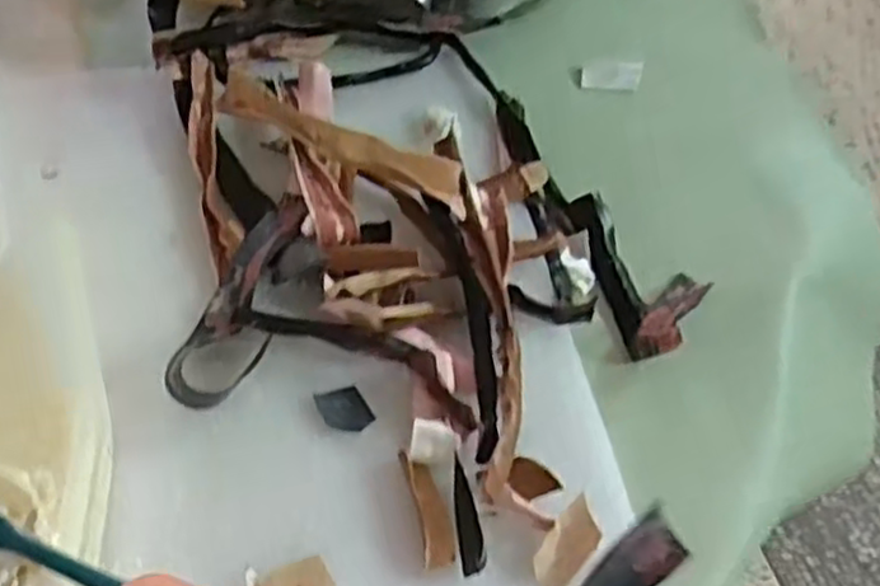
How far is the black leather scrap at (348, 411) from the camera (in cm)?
33.8
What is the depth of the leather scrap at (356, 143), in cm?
39.7
